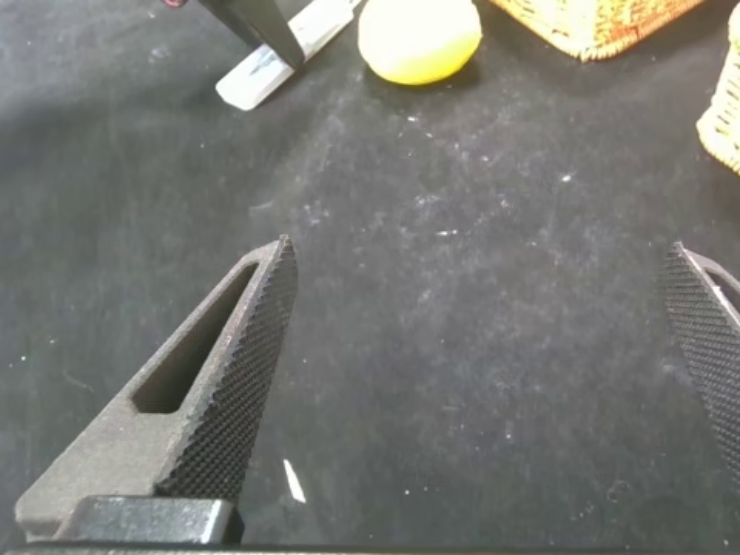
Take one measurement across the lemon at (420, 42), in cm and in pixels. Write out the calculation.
Actual size: about 7.9 cm
Edge pixels: (359, 42), (478, 42)
Size in the image = 478 - 359 = 119 px
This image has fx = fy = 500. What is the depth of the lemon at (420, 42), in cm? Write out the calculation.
Depth = focal length * actual size / size in the image = 500 * 7.9 / 119 = 33.2 cm
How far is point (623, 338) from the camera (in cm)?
23.3
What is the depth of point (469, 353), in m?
0.245
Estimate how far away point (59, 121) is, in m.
0.424
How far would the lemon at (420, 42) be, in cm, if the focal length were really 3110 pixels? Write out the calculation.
Depth = focal length * actual size / size in the image = 3110 * 7.9 / 119 = 206.5 cm
